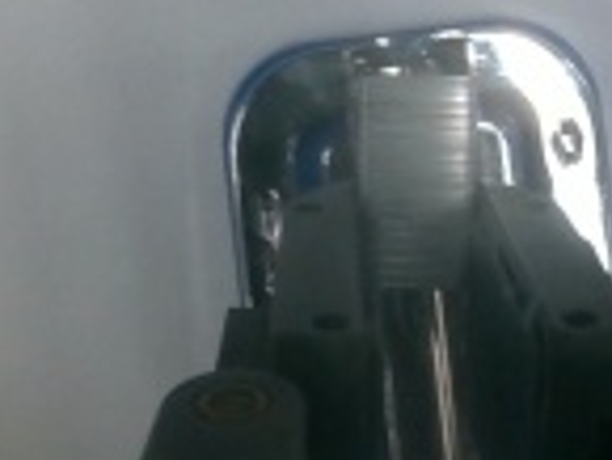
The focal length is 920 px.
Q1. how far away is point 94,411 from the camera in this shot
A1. 14.7 centimetres.

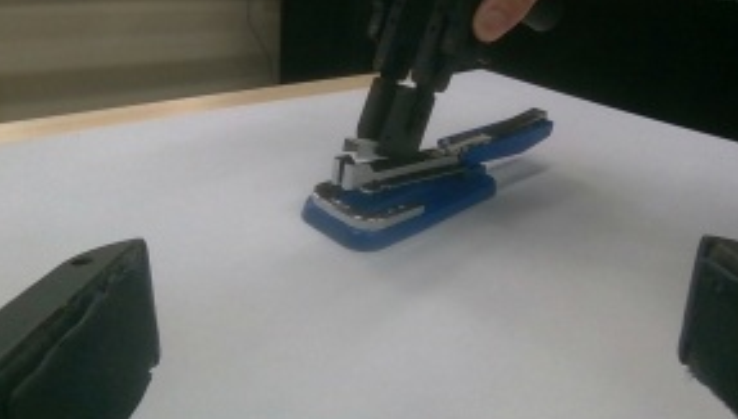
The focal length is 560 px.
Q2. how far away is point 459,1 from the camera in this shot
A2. 26.2 centimetres.

